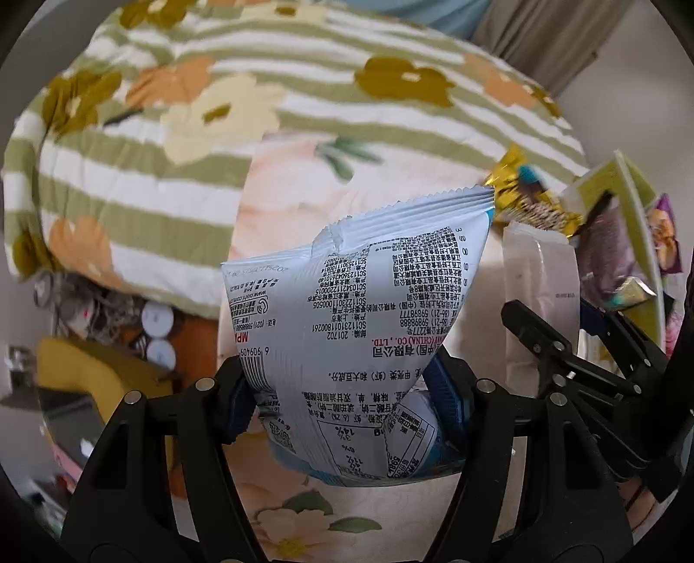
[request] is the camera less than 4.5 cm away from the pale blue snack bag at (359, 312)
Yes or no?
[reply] no
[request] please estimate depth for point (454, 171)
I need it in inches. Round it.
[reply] Close to 10 in.
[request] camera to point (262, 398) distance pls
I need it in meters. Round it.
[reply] The depth is 0.08 m.
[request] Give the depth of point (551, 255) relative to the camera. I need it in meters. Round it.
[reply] Looks like 0.14 m.
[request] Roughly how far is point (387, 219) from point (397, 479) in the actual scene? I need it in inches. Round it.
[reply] Best guess: 4 in.
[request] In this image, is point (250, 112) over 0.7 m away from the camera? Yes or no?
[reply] no
